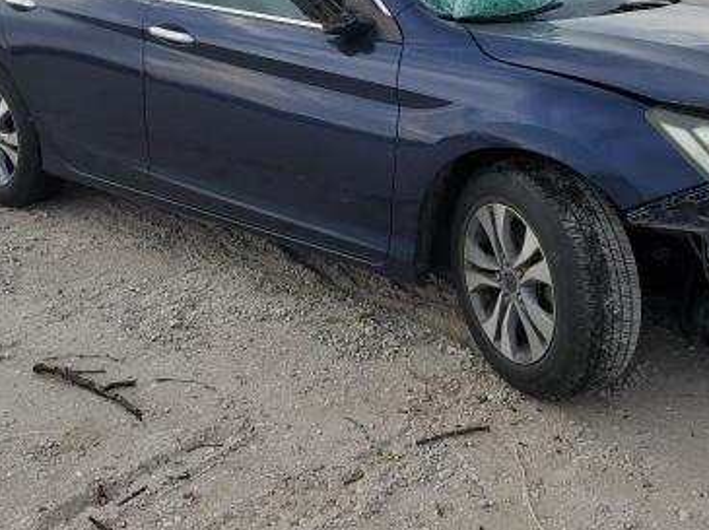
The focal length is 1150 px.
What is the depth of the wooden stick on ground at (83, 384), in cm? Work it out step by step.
Opposite edges: (33, 364), (144, 414)
Real span ≈ 40.9 cm
Span in the image = sqrt((144 - 33)^2 + (414 - 364)^2) = 122 px
Distance from the camera = focal length * real span / span in the image = 1150 * 40.9 / 122 = 385.5 cm
